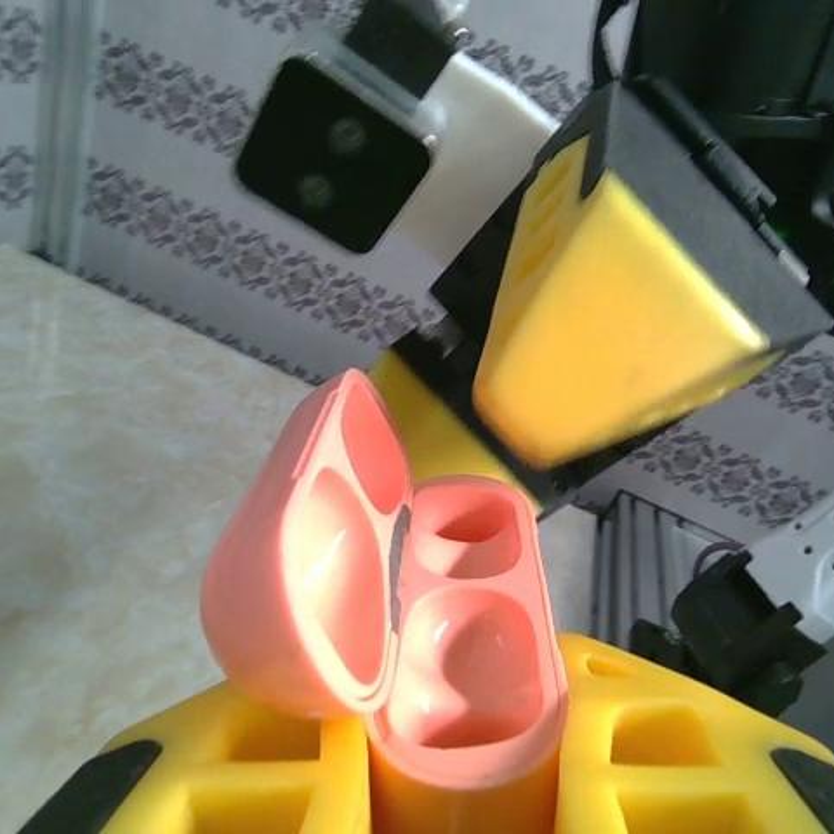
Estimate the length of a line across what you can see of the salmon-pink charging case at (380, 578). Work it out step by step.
True span ≈ 3.8 cm
Opposite edges: (243, 498), (565, 687)
Apparent span = sqrt((565 - 243)^2 + (687 - 498)^2) = 373 px
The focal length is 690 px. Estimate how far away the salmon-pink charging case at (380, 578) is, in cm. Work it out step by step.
Distance from the camera = focal length * true span / apparent span = 690 * 3.8 / 373 = 7.0 cm
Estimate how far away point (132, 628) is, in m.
0.422
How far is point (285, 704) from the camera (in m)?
0.063
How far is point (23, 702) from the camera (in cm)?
36.2
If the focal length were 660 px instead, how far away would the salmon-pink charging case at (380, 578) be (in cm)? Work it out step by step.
Distance from the camera = focal length * true span / apparent span = 660 * 3.8 / 373 = 6.7 cm
